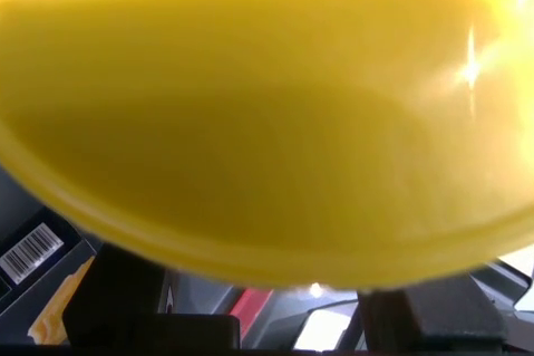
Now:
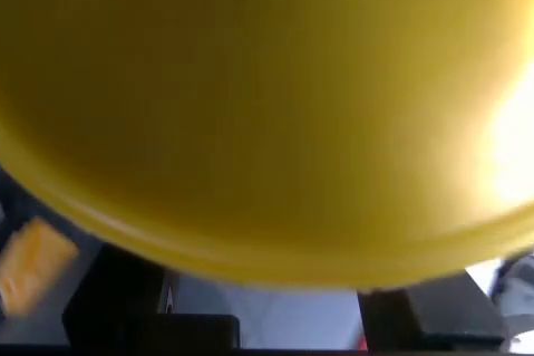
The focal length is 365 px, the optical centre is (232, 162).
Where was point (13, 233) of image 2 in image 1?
out of view
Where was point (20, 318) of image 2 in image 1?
out of view
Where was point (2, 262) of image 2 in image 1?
out of view
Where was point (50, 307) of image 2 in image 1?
out of view
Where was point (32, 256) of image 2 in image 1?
out of view
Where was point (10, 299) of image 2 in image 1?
out of view
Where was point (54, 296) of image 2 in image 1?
out of view
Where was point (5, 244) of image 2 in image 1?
out of view
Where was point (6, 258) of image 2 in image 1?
out of view
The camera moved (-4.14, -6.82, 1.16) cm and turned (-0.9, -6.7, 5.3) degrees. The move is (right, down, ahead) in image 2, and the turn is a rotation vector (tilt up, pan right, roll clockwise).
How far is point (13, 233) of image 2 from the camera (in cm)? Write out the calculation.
In image 1: out of view, so can't triangulate
Depth by eye ≈ 27.6 cm
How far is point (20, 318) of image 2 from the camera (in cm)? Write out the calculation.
In image 1: out of view, so can't triangulate
Depth by eye ≈ 31.5 cm
